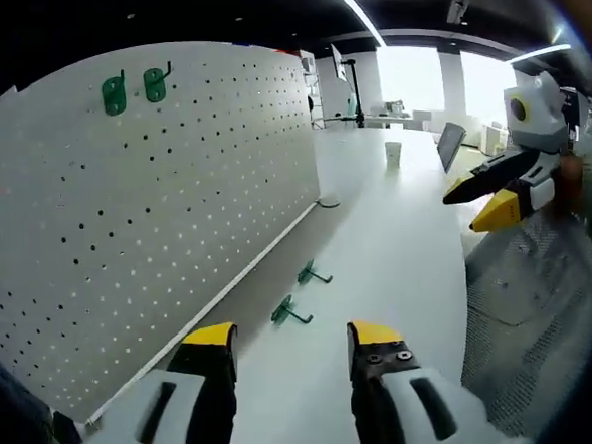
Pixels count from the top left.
Depth to the laptop @ (450, 146), please. (Unit: cm) Return JSON. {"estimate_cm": 69.5}
Can you tell how far the spot at (273, 295) is from the camera? (Unit: cm) Return JSON. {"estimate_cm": 30.1}
Is the spot at (204, 230) farther from the camera than the spot at (377, 82), or is it the other way around? Return JSON. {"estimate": "spot at (377, 82)"}
Is it the spot at (168, 223) or the white pegboard @ (146, 201) that's farther from the camera? Return JSON. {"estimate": "spot at (168, 223)"}
